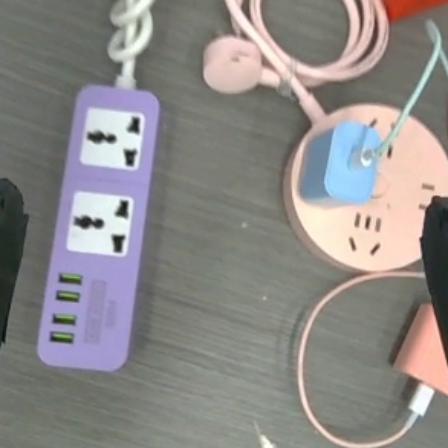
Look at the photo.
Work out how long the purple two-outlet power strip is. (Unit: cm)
Approximately 15.7 cm.
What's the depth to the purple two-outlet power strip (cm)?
The camera is 36.8 cm from the purple two-outlet power strip.
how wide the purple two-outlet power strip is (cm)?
4.8 cm or so.
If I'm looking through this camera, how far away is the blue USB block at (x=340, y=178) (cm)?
The camera is 34.4 cm from the blue USB block at (x=340, y=178).
